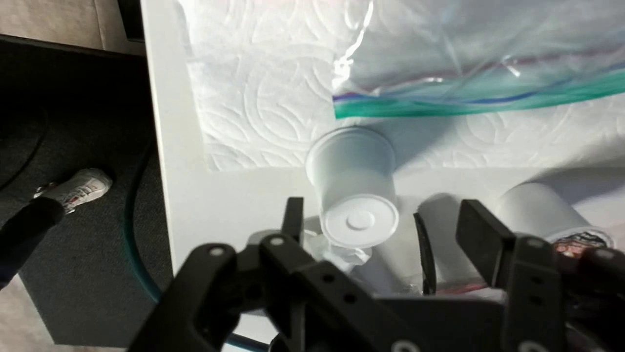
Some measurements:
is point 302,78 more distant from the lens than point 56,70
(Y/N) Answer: N
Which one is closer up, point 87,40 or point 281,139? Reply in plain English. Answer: Point 281,139 is closer to the camera.
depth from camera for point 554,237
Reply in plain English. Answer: Somewhere near 7.2 in.
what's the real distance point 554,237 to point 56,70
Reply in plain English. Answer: Around 53.1 in, point to point.
